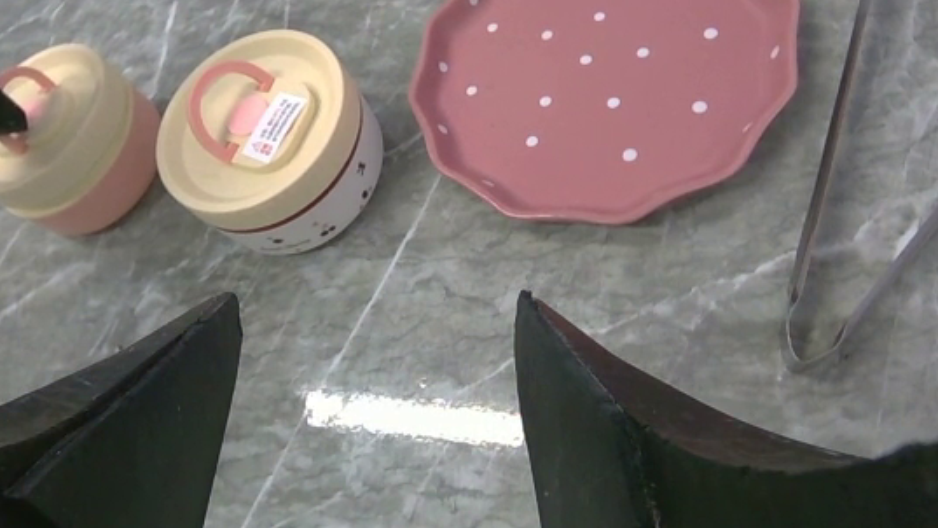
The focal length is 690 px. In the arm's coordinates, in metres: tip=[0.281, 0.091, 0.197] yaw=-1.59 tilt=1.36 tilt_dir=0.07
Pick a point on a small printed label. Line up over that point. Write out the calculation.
Small printed label: at (276, 121)
Where the gripper would land: (553, 447)
Gap right in the picture ≈ -0.114 m
Gap up in the picture ≈ 0.160 m
Picture right, in the arm's axes = (cos(yaw), sin(yaw)) = (cos(-1.59), sin(-1.59)) = (-0.019, -1.000)
Picture up, in the arm's axes = (-sin(yaw), cos(yaw)) = (1.000, -0.019)
Move = gap right × picture right + gap up × picture up = -0.114 × (-0.019, -1.000) + 0.160 × (1.000, -0.019) = (0.162, 0.111) m
Goal = tip + move = (0.281, 0.091) + (0.162, 0.111) = (0.443, 0.202) m
Length of the move = √(0.162² + 0.111²) = 0.196 m
Lined up before moving (within 0.02 m)? 0.196 ≥ 0.02, so no
